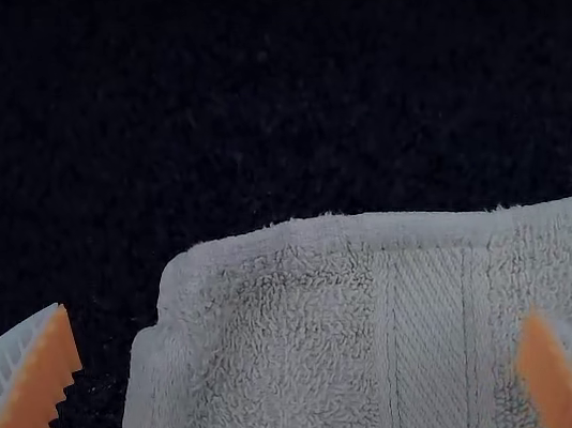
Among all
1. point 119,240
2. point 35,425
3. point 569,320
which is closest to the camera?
point 35,425

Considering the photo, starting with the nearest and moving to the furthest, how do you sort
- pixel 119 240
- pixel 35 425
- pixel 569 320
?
pixel 35 425, pixel 569 320, pixel 119 240

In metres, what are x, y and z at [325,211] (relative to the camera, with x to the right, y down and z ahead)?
(0.009, -0.001, 0.133)

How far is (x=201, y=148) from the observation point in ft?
0.46

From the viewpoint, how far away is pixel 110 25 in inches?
6.03

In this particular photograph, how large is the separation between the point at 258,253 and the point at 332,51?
55 millimetres

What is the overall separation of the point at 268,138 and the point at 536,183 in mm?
65

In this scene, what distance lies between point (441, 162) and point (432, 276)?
0.088 ft

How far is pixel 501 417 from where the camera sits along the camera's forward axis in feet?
0.38

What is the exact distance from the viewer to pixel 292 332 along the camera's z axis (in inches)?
5.07

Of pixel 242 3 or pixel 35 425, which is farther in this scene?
pixel 242 3

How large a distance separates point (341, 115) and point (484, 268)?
1.92 inches

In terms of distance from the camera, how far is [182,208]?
0.452 ft

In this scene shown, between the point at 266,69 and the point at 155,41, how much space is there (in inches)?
1.29

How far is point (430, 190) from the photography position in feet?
0.43

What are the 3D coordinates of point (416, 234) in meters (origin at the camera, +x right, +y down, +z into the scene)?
(0.028, 0.004, 0.125)

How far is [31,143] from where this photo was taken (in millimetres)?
148

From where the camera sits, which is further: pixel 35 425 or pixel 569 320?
pixel 569 320

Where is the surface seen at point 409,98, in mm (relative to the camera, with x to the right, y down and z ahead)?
(29, -28, 136)

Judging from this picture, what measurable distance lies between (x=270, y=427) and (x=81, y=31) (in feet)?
0.39

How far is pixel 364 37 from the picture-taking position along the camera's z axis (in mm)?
141

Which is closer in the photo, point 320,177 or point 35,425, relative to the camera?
point 35,425

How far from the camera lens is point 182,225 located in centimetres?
13.7
